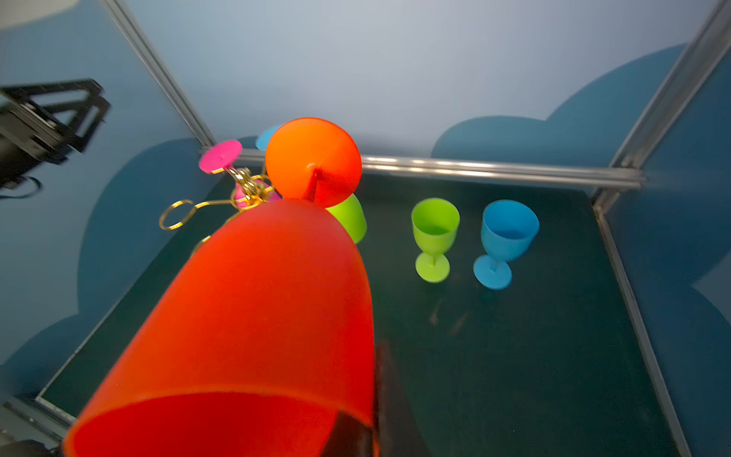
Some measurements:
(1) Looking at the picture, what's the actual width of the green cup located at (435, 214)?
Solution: 6.8 cm
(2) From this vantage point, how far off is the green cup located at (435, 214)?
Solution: 50.7 cm
